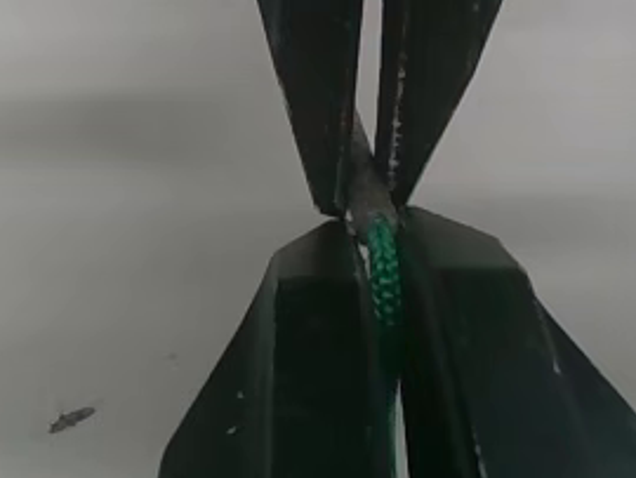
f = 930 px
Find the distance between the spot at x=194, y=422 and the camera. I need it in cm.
about 7.2 cm
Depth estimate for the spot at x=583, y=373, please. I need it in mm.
about 73 mm
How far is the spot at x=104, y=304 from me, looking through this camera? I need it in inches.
about 6.4 in
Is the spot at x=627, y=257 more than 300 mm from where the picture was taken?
no
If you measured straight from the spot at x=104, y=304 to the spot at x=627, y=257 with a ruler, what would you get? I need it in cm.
about 9.3 cm
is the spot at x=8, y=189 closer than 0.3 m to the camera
yes
